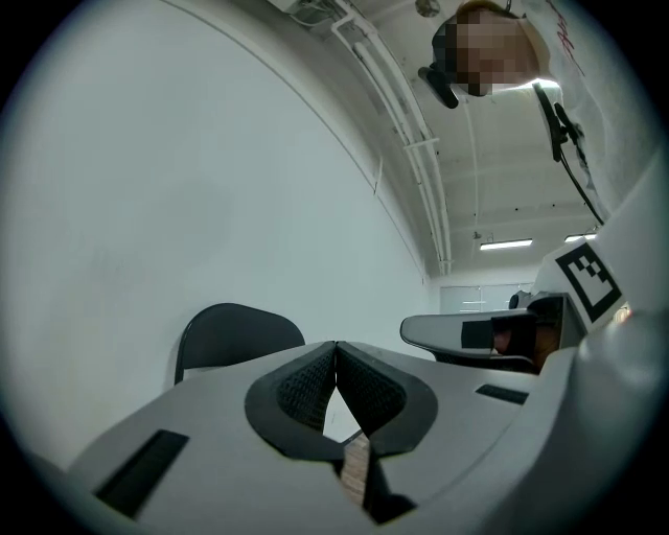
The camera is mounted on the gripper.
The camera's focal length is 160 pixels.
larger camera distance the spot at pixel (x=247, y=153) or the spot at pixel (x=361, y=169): The spot at pixel (x=361, y=169)
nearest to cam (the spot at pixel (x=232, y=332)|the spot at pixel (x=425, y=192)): The spot at pixel (x=232, y=332)
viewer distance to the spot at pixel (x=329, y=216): 800 millimeters
